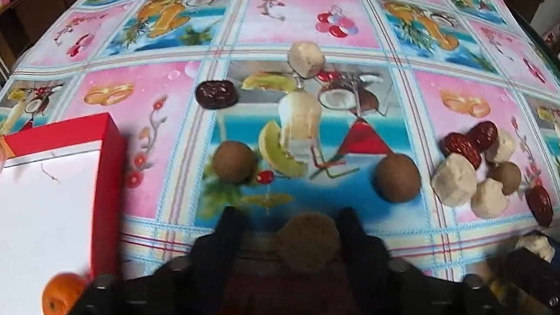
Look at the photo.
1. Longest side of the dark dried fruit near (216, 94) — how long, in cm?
Probably 2.8cm.
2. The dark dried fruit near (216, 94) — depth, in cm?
I'd estimate 15.5cm.
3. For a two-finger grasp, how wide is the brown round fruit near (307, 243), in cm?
My estimate is 2.5cm.
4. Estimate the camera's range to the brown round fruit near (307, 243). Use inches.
It's 3.8in away.
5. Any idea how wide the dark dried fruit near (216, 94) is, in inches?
I'd put it at 0.7in.
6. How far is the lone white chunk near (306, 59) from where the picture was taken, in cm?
Around 16.9cm.
